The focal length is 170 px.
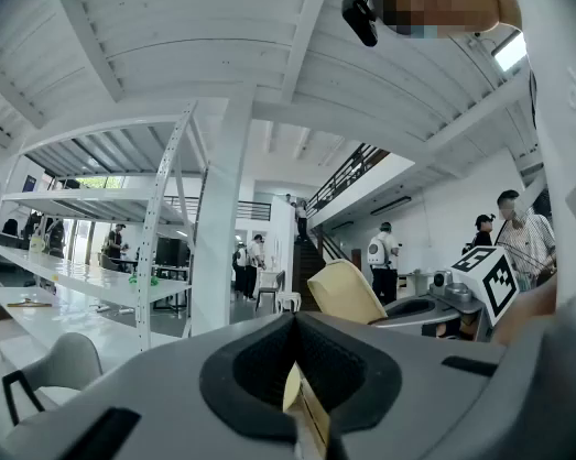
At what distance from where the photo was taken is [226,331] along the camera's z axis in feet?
0.243

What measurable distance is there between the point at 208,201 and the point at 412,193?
13.552 ft

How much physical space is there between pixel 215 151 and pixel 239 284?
3344mm

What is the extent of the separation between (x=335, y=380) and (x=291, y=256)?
322.2cm

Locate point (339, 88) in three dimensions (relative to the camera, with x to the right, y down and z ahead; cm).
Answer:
(54.0, -149.8, 140.4)

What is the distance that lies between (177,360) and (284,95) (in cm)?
187.9

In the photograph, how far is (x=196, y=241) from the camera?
1.000 meters

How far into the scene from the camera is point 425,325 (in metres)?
0.132

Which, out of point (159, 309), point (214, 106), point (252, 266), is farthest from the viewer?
point (252, 266)

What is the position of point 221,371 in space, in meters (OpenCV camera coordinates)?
(-0.023, 0.048, 0.044)

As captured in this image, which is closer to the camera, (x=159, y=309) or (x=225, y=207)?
(x=225, y=207)

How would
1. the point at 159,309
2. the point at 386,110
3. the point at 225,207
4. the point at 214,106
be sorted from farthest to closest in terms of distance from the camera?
the point at 159,309
the point at 386,110
the point at 214,106
the point at 225,207

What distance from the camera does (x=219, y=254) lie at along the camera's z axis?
1009mm

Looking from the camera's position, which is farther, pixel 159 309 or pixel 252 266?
pixel 252 266

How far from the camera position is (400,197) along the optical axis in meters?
3.550

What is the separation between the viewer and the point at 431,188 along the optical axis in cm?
283.8

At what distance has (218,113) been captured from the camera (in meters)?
1.439

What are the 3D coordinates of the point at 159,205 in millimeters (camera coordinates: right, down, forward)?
(-517, -102, 569)

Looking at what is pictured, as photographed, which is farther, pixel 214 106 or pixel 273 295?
pixel 273 295

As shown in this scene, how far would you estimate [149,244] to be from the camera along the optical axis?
531 millimetres

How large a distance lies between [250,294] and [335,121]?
3648mm

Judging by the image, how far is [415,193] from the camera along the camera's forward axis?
126.09 inches

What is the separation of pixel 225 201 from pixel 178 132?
52.6 centimetres
